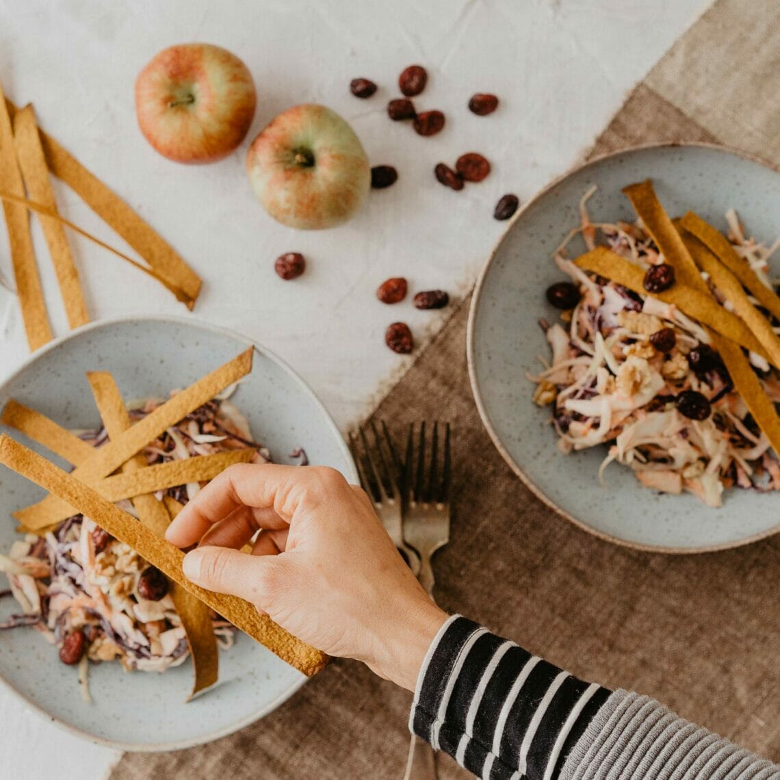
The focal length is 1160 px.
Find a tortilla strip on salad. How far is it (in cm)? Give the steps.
Location: (160, 523)
Opposite edges: (99, 371), (213, 683)
Size in the image = √((213 − 99)² + (683 − 371)²) = 332 px
Physical size ≈ 18.8 cm
Distance from the camera = focal length × physical size / size in the image = 1160 × 18.8 / 332 = 65.7 cm
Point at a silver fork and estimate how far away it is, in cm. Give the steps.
Location: (427, 500)
Opposite edges: (423, 423), (428, 594)
Size in the image = √((428 − 423)² + (594 − 423)²) = 171 px
Physical size ≈ 10.4 cm
Distance from the camera = focal length × physical size / size in the image = 1160 × 10.4 / 171 = 70.5 cm
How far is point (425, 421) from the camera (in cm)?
72.4
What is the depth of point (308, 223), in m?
0.71
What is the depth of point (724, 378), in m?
0.68
